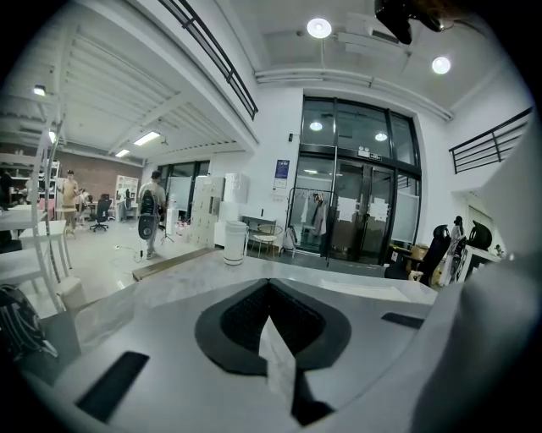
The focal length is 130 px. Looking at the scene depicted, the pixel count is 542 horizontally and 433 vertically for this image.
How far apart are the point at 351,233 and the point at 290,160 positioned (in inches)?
87.48

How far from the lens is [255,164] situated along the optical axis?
291.5 cm

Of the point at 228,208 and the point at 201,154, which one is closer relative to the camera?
the point at 228,208

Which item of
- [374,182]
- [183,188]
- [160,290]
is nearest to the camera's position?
[160,290]

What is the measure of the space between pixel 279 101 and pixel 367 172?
2898mm

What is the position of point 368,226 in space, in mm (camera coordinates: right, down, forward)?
(2416, 204, 2549)

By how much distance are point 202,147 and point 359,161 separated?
4.23 metres

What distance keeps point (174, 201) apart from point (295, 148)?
3792 mm

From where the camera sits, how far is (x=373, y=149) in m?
2.45

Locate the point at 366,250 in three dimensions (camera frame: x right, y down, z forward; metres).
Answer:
(2.407, 0.803, 2.580)

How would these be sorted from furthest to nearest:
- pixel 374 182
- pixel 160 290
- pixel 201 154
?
pixel 201 154
pixel 374 182
pixel 160 290

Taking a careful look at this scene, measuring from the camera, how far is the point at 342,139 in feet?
8.62

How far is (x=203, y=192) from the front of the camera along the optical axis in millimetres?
2862

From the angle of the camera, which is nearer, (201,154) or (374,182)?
(374,182)

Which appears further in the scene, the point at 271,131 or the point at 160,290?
the point at 271,131

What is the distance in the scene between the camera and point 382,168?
2367mm

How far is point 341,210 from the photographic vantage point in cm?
270.2

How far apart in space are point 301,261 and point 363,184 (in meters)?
2.30

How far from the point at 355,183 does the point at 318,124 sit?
71.10 inches

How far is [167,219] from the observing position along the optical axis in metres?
3.36

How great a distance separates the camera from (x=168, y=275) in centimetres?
36.0

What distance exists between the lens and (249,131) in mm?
2374

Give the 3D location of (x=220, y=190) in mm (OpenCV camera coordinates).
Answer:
(-1031, -607, 2745)
